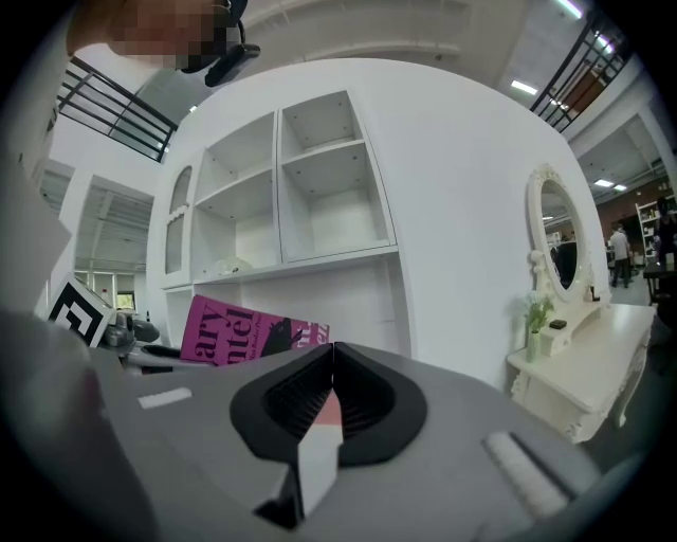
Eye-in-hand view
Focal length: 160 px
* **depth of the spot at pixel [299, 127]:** 53.7 cm.
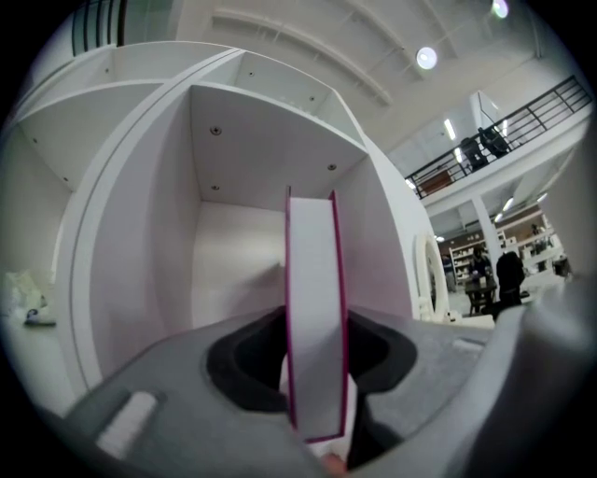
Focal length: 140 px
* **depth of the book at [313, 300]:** 8.8 cm.
